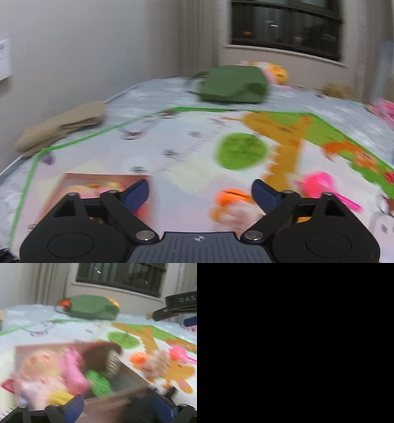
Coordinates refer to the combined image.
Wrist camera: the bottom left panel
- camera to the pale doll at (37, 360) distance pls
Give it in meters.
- 0.242 meters
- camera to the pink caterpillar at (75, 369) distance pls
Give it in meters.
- 0.238 meters
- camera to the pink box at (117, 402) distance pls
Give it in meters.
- 0.205 meters
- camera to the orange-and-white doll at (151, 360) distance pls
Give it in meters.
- 0.379 meters
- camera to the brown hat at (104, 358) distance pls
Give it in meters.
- 0.248 meters
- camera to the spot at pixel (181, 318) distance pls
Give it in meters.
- 2.244 meters
